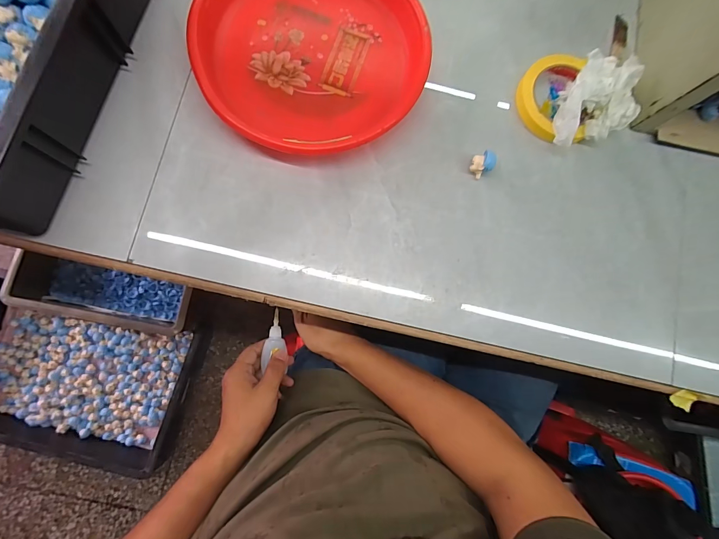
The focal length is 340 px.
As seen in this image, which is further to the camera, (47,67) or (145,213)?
(145,213)

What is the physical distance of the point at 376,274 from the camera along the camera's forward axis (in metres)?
0.371

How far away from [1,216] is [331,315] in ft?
0.958

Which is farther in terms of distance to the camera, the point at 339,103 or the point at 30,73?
the point at 339,103

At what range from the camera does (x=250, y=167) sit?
0.374 m

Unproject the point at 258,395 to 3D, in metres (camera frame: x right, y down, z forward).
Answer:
(-0.124, 0.154, 0.422)

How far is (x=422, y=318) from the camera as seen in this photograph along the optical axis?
372 mm

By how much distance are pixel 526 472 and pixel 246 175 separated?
417mm

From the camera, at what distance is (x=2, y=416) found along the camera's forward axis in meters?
0.918

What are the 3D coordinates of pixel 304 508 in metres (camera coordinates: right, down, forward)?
(-0.045, 0.195, 0.280)

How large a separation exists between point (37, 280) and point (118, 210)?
0.760 meters

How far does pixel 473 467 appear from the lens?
0.363m

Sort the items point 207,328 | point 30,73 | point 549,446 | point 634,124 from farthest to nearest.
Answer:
point 207,328 → point 549,446 → point 634,124 → point 30,73

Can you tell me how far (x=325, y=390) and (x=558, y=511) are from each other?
0.934ft

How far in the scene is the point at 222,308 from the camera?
1030mm

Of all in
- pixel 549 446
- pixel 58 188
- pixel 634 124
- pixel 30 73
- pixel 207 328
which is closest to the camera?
pixel 30 73

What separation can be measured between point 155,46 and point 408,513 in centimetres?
54.7

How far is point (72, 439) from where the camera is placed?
36.24 inches

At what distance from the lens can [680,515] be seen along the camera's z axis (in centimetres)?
59.2

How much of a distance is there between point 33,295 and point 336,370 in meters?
0.870

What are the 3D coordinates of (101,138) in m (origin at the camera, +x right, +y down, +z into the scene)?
(-0.274, -0.140, 0.364)

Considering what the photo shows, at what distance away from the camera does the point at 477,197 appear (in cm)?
39.1

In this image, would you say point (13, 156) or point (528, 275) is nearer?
point (13, 156)
